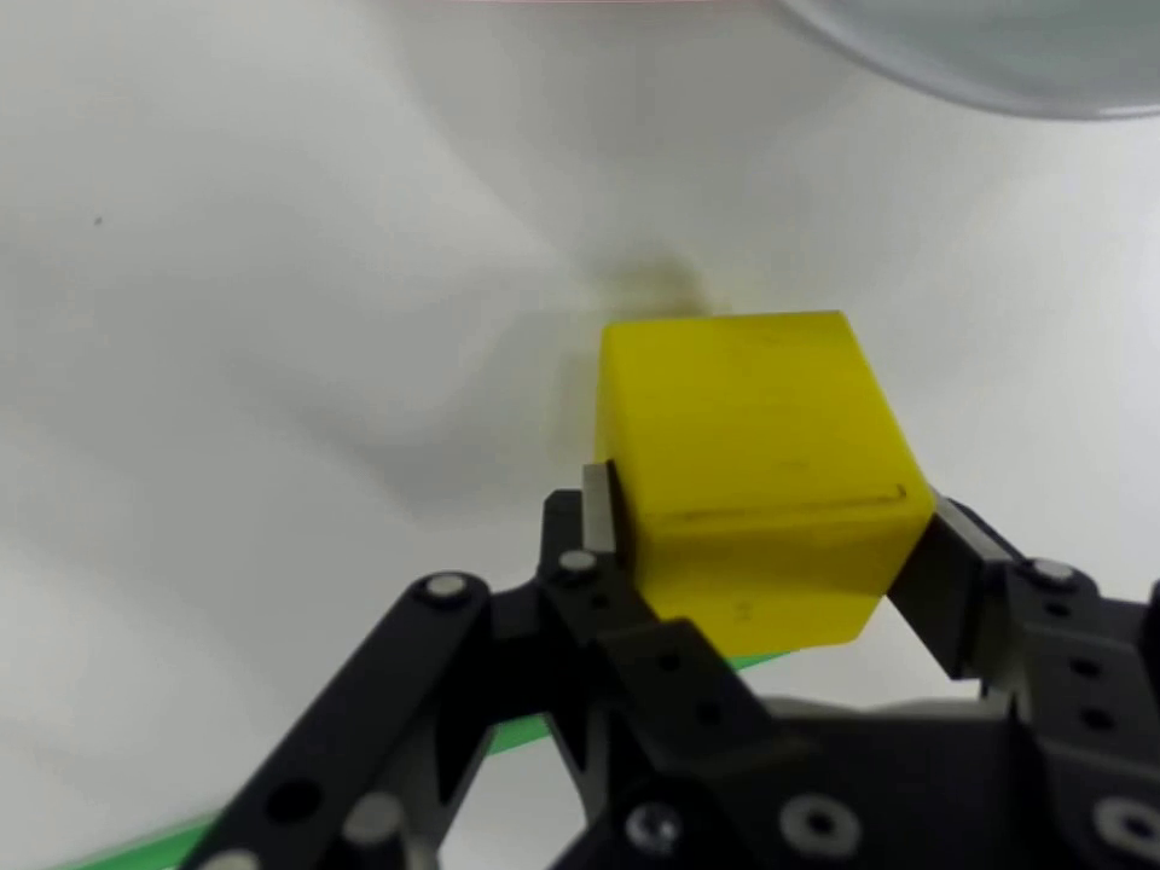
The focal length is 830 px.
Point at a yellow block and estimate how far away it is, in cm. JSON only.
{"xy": [776, 491], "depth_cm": 14.1}
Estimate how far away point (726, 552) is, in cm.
14.1
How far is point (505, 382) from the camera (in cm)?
19.6
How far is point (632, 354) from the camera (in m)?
0.17
